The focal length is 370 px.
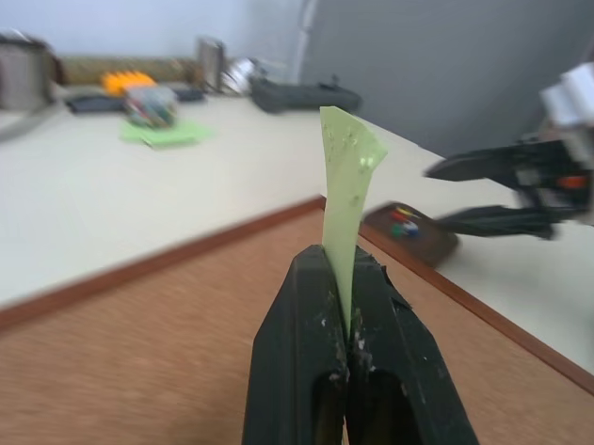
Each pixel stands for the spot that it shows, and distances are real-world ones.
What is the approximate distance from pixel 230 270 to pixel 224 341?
60mm

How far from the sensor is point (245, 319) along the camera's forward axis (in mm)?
229

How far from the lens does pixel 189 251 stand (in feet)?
0.88

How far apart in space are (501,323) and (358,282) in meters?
0.28

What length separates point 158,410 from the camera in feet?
0.57

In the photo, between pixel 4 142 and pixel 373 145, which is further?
pixel 4 142

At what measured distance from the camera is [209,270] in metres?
0.26

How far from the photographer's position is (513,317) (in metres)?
0.31

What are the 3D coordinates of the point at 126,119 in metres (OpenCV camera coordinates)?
(-0.216, -0.132, 0.469)

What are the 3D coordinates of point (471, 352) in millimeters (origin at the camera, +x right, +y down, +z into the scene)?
(125, 94, 264)

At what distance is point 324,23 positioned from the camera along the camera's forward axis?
86.5cm

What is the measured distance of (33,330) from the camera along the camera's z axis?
19.3 cm

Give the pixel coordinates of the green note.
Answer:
(345, 198)

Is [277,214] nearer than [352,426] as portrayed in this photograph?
No

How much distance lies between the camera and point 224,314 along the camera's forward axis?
228 millimetres

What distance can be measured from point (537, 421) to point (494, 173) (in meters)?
0.18

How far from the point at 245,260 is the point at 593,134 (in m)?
0.23

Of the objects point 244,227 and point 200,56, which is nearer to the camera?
point 244,227
